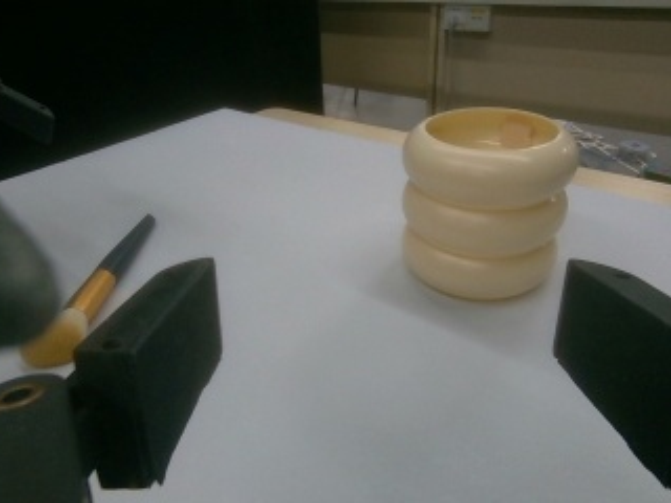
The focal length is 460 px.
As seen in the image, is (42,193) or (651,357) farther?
(42,193)

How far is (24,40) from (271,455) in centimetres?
74.1

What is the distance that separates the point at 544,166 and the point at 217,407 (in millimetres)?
216

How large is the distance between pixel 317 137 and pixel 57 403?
52.4 centimetres

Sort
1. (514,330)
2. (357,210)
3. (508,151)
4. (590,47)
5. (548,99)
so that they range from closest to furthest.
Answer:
(508,151)
(514,330)
(357,210)
(590,47)
(548,99)

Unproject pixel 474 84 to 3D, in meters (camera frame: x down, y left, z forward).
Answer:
(-0.637, -0.534, 1.723)

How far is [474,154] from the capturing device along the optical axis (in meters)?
0.244

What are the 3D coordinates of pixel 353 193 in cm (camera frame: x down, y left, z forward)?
(-5.4, -1.7, 43.0)

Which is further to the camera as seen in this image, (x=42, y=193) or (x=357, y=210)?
(x=42, y=193)

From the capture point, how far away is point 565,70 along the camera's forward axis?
1.509 metres

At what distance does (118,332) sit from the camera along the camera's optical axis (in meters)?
0.068

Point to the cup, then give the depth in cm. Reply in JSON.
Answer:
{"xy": [489, 206], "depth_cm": 25.2}

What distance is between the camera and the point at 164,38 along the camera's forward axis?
82.5cm

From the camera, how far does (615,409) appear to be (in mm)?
82

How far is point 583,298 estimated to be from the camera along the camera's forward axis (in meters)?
0.091

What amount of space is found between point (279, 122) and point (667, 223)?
44.9cm

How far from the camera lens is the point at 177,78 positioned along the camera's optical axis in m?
0.859

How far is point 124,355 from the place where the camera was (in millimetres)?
64
